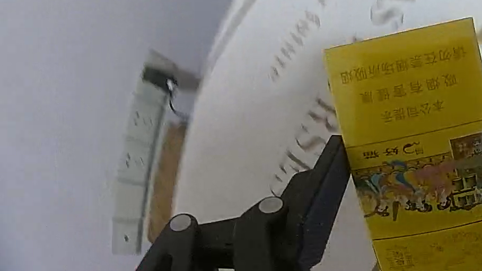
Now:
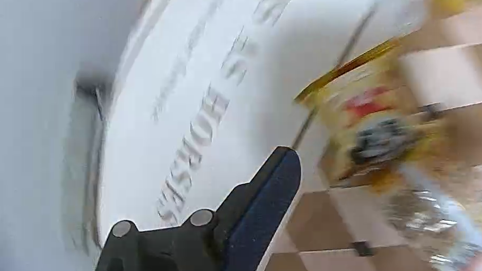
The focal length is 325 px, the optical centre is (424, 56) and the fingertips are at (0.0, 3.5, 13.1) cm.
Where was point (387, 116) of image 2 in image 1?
out of view
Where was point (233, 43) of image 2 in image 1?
out of view
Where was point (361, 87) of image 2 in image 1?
out of view
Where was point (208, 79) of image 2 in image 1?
[352, 29]
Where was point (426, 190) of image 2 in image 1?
out of view
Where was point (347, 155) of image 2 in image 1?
out of view
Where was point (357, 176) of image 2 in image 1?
out of view
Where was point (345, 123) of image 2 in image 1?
out of view
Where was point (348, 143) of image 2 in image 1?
out of view
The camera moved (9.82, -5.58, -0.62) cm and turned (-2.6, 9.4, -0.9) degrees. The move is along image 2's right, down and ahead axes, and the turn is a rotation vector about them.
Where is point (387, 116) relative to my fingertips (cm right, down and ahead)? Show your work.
Same point in image 1: out of view, so can't triangulate
Depth ≈ 20.5 cm
Right of the camera = (x - centre x) · depth / focal length = (387 - 424) · 20.5 / 325 = -2.3 cm
Down from the camera = (y - centre y) · depth / focal length = (116 - 56) · 20.5 / 325 = 3.8 cm
Offset = (right, down, depth) - fingertips = (-2.3, 3.8, 20.5) - (0.0, 3.5, 13.1) = (-2.3, 0.3, 7.4) cm
Between the fingers? no
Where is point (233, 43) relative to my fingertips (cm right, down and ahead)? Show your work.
Same point in image 1: out of view, so can't triangulate
Depth ≈ 25.9 cm
Right of the camera ≈ -17.4 cm
Down from the camera ≈ -1.2 cm
Offset = (right, down, depth) - fingertips = (-17.4, -1.2, 25.9) - (0.0, 3.5, 13.1) = (-17.4, -4.7, 12.8) cm
Between the fingers? no
